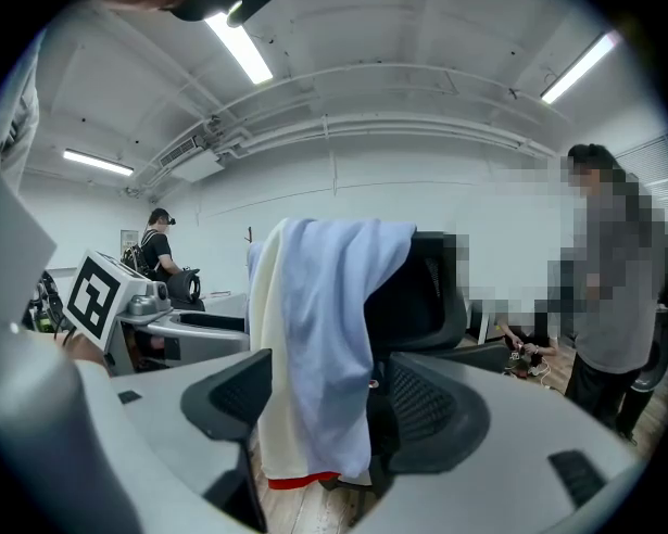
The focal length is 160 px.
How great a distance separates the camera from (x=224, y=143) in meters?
1.673

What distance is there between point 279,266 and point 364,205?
2123 mm

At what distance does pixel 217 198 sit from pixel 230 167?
22.69 inches

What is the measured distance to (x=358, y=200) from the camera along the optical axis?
80.29 inches

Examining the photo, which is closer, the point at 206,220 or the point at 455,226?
the point at 455,226

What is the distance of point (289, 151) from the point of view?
6.987 ft

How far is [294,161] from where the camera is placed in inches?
83.79

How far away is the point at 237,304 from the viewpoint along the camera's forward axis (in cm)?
209.9

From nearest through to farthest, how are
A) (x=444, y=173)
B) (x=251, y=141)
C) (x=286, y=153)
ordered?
1. (x=251, y=141)
2. (x=444, y=173)
3. (x=286, y=153)

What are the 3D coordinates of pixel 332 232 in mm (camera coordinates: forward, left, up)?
(120, 1, 25)

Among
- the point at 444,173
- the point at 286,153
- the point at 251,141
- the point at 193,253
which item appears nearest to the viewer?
the point at 251,141

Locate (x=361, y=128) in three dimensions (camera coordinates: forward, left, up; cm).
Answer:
(157.9, -32.7, 162.5)

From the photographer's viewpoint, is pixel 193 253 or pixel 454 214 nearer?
pixel 454 214

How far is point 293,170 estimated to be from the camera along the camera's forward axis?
7.021 ft

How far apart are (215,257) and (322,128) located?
98.67 inches

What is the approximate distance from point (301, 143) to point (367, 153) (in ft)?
3.273

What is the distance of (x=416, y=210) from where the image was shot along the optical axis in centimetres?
193.6

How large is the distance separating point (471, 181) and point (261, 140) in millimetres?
2865

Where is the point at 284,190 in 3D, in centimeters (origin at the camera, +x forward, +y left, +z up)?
(217.5, 71.5, 110.8)

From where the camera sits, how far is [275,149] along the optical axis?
215.5 centimetres

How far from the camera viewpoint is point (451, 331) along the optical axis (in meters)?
0.190

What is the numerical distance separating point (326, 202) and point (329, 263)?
2.174 m

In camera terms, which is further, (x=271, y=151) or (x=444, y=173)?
(x=271, y=151)
